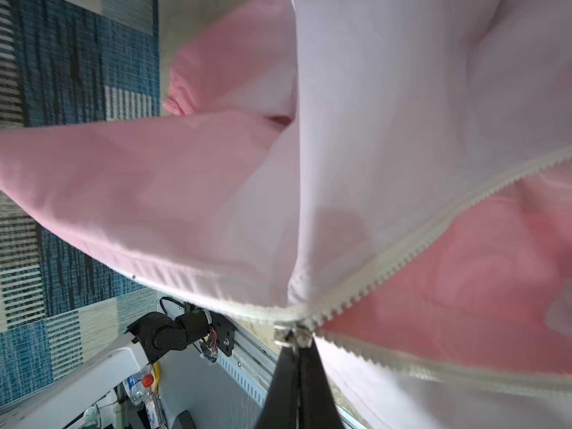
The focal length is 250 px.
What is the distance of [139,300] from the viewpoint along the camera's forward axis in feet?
2.597

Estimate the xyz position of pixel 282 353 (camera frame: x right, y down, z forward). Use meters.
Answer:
(-0.001, 0.043, 0.083)

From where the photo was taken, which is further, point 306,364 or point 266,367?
point 266,367

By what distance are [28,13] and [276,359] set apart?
2.585 ft

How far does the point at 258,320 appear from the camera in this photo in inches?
3.78

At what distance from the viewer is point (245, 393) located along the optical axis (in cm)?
52.0

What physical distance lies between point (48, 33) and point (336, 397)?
84.4 centimetres

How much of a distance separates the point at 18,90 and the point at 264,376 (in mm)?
722

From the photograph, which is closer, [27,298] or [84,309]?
[27,298]

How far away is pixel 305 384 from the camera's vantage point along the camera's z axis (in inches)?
2.74

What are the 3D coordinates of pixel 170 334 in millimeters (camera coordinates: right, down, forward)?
(-220, 216, 491)

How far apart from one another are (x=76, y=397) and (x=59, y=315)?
365 millimetres

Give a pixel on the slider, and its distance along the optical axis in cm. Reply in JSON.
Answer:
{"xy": [294, 333], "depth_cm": 8.8}

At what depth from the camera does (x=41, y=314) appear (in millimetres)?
630

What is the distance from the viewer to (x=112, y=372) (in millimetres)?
428

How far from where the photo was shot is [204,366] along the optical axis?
0.628 m

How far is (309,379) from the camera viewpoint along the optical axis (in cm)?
7.1

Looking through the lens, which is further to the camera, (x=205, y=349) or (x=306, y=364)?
(x=205, y=349)
